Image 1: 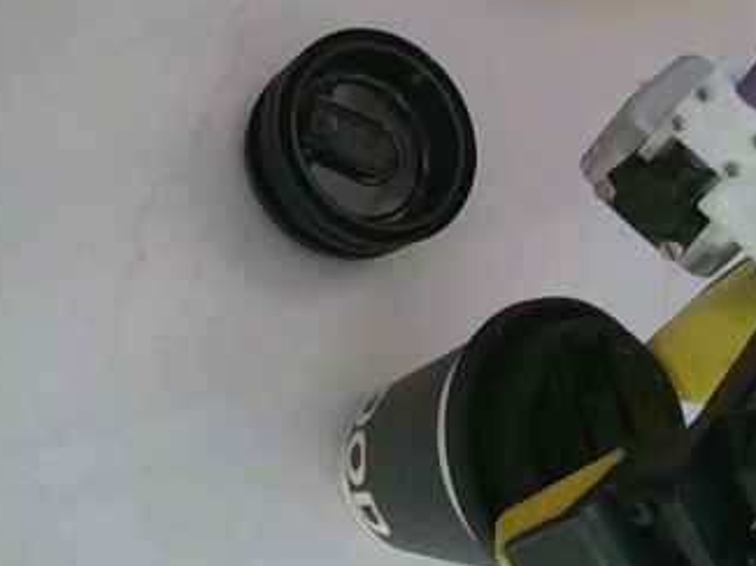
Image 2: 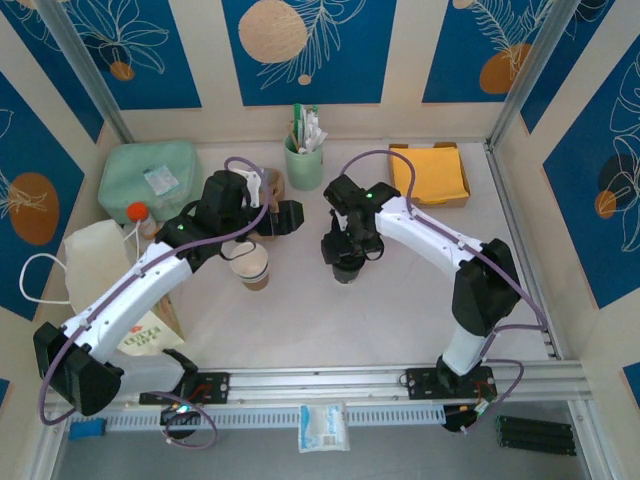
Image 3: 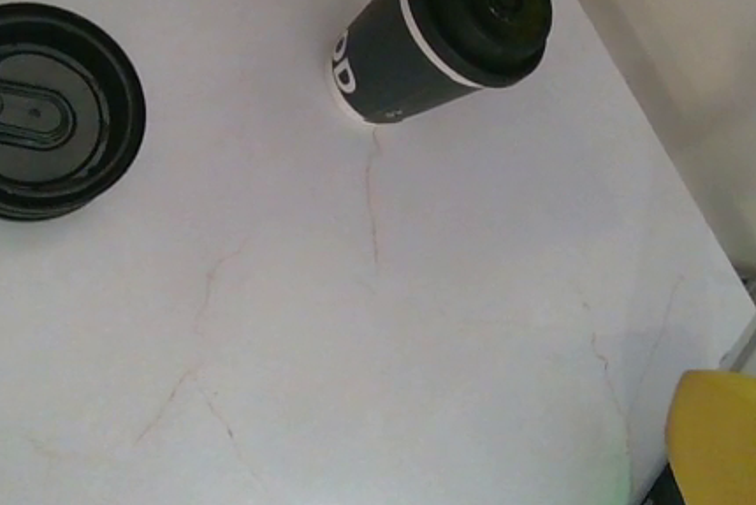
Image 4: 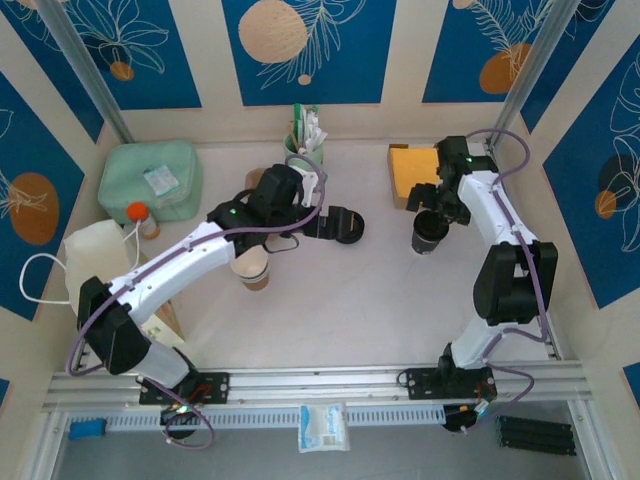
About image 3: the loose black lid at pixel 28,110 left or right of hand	left
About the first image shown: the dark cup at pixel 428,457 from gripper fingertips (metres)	0.190
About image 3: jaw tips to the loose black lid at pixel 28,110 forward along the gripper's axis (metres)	0.208
